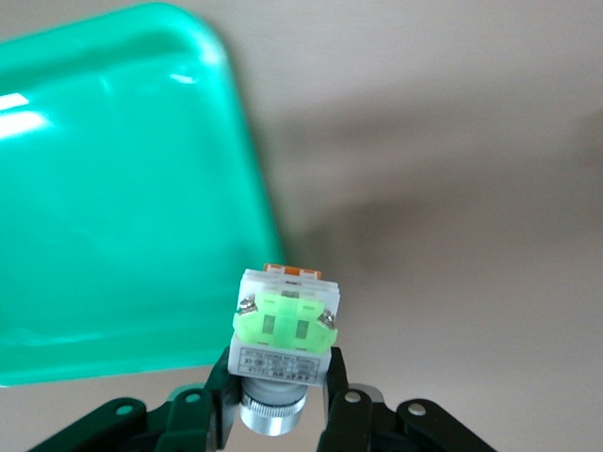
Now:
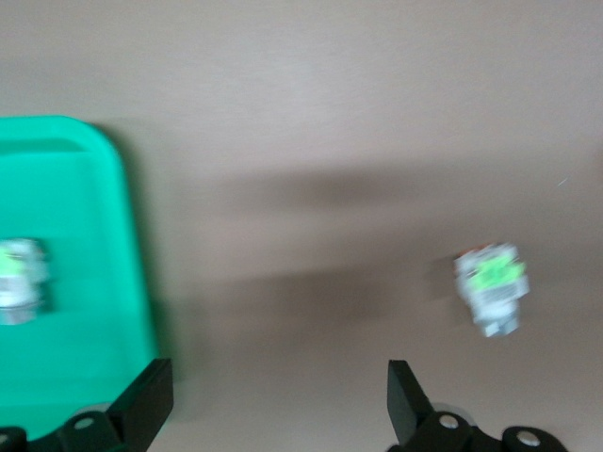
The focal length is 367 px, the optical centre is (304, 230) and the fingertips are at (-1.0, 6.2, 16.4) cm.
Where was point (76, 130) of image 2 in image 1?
[174, 20]
